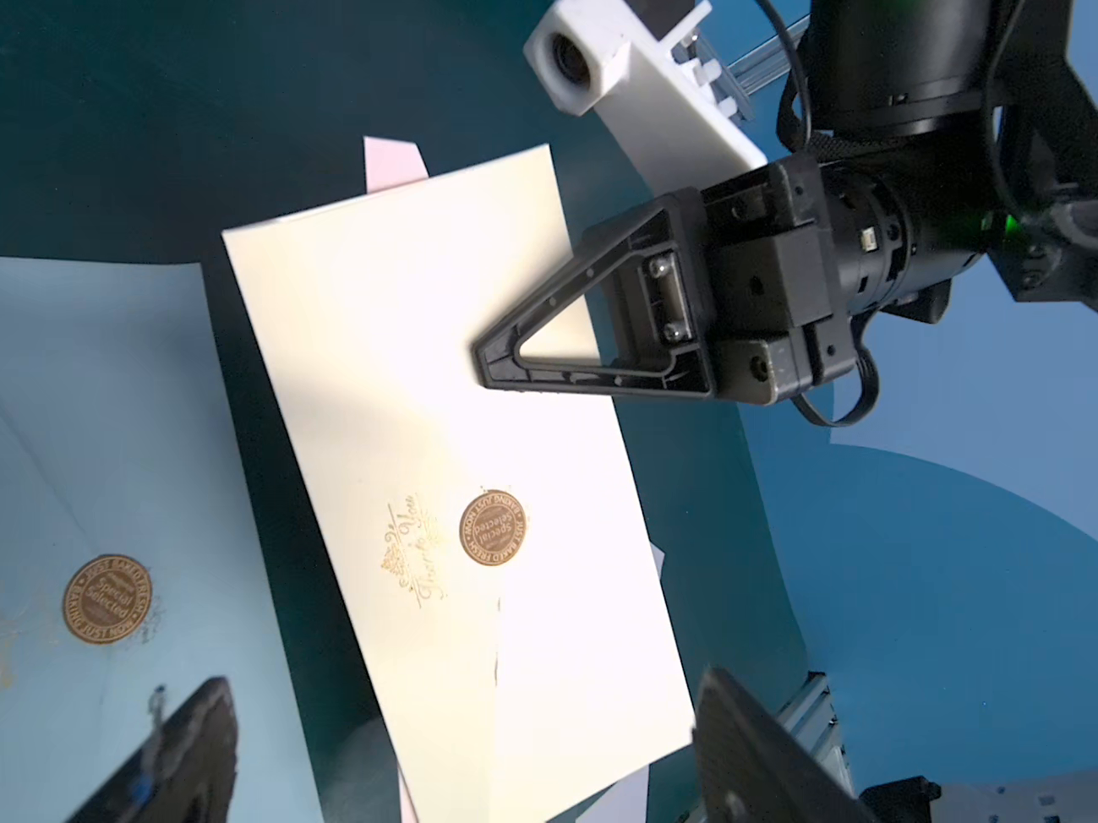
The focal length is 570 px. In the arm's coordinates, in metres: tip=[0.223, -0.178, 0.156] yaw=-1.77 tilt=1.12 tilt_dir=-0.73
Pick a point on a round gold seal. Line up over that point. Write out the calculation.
Round gold seal: pixel (103, 602)
Spot straight below the gripper: (149, 663)
Gap right in the image ≈ -0.018 m
Gap up in the image ≈ 0.017 m
Image right, in the arm's axes = (cos(yaw), sin(yaw)) = (cos(-1.77), sin(-1.77)) = (-0.198, -0.980)
Image up, in the arm's axes = (-sin(yaw), cos(yaw)) = (0.980, -0.198)
Move = gap right · image right + gap up · image up = -0.018 · (-0.198, -0.980) + 0.017 · (0.980, -0.198) = (0.020, 0.014) m
Target = tip + move = (0.223, -0.178) + (0.020, 0.014) = (0.243, -0.164) m
Length of the move = √(0.020² + 0.014²) = 0.024 m
Lined up to begin with (within 0.02 m)? 0.024 ≥ 0.02, so no
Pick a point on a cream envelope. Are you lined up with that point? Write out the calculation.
Cream envelope: pixel (520, 659)
Spot straight below the gripper: (149, 663)
Gap right in the image ≈ 0.091 m
Gap up in the image ≈ 0.000 m
Image right, in the arm's axes = (cos(yaw), sin(yaw)) = (cos(-1.77), sin(-1.77)) = (-0.198, -0.980)
Image up, in the arm's axes = (-sin(yaw), cos(yaw)) = (0.980, -0.198)
Move = gap right · image right + gap up · image up = 0.091 · (-0.198, -0.980) + 0.000 · (0.980, -0.198) = (-0.018, -0.089) m
Target = tip + move = (0.223, -0.178) + (-0.018, -0.089) = (0.205, -0.267) m
Length of the move = √((-0.018)² + (-0.089)²) = 0.091 m
Lined up (within 0.02 m)? 0.091 ≥ 0.02, so no
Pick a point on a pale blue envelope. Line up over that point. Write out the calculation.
Pale blue envelope: pixel (30, 437)
Spot straight below the gripper: (149, 663)
Gap right in the image ≈ -0.049 m
Gap up in the image ≈ 0.061 m
Image right, in the arm's axes = (cos(yaw), sin(yaw)) = (cos(-1.77), sin(-1.77)) = (-0.198, -0.980)
Image up, in the arm's axes = (-sin(yaw), cos(yaw)) = (0.980, -0.198)
Move = gap right · image right + gap up · image up = -0.049 · (-0.198, -0.980) + 0.061 · (0.980, -0.198) = (0.069, 0.036) m
Target = tip + move = (0.223, -0.178) + (0.069, 0.036) = (0.292, -0.142) m
Length of the move = √(0.069² + 0.036²) = 0.078 m
Lined up to begin with (within 0.02 m)? 0.078 ≥ 0.02, so no
